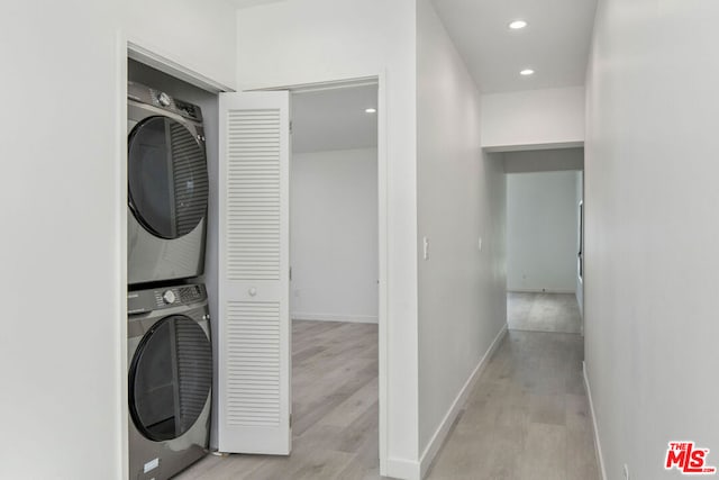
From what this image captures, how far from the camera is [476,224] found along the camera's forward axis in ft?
15.8

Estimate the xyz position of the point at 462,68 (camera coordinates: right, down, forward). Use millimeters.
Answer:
(818, -1368, 4133)

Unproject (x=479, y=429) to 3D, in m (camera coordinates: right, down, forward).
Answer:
(0.80, 1.26, 3.45)

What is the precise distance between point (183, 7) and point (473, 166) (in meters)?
2.89

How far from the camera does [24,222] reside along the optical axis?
1808 mm

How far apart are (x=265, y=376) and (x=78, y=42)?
1925 mm

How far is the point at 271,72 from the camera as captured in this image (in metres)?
3.02

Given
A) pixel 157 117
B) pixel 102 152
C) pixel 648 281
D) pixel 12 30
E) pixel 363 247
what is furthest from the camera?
pixel 363 247

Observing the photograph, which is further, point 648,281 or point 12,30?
point 12,30

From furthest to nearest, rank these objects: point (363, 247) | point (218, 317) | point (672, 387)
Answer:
point (363, 247)
point (218, 317)
point (672, 387)

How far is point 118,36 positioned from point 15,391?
145 cm

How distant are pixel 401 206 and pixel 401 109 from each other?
0.51 m

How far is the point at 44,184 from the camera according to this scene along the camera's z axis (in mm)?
1882

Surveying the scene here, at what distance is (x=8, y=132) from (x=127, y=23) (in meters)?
0.79

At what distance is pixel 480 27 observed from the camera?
3447 mm

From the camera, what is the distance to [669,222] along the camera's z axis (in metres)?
1.22

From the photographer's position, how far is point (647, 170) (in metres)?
1.49

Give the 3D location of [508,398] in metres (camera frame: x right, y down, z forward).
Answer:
(1.18, 1.26, 4.12)

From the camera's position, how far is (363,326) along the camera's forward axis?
7598 mm

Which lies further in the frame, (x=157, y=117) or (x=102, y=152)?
(x=157, y=117)

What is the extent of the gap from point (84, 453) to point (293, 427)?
1.66 metres

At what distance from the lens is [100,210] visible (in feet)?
6.93

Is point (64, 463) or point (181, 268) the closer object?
point (64, 463)
